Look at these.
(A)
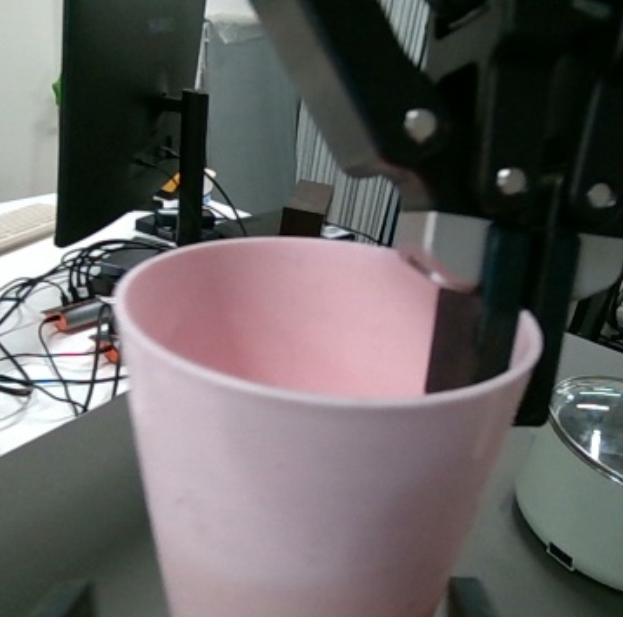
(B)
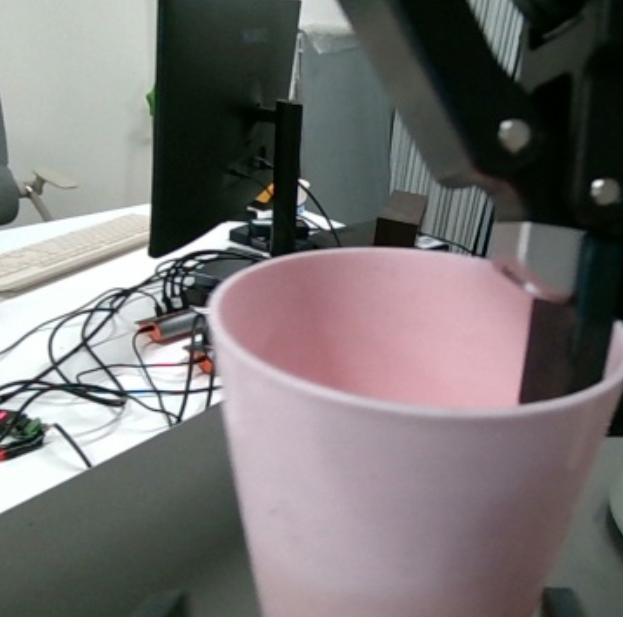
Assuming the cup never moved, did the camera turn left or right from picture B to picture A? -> right
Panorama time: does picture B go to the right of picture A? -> no
